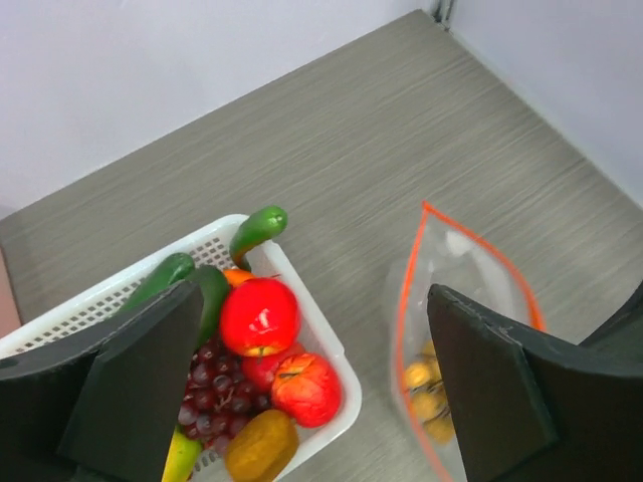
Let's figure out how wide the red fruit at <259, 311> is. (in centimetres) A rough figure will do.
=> 7 centimeters
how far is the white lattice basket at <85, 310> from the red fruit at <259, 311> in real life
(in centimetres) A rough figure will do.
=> 21 centimeters
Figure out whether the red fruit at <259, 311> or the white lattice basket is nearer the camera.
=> the red fruit
